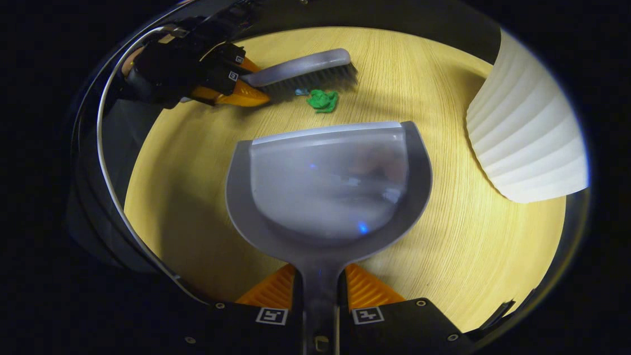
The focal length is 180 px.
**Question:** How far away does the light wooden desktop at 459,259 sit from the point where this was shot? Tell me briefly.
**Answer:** Maybe 15.0 centimetres.

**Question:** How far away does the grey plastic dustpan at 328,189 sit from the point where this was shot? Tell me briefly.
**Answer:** Maybe 19.3 centimetres.

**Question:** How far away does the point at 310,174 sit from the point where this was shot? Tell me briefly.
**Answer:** Maybe 20.1 centimetres.

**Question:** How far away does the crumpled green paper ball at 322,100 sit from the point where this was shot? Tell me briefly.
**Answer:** Maybe 22.6 centimetres.

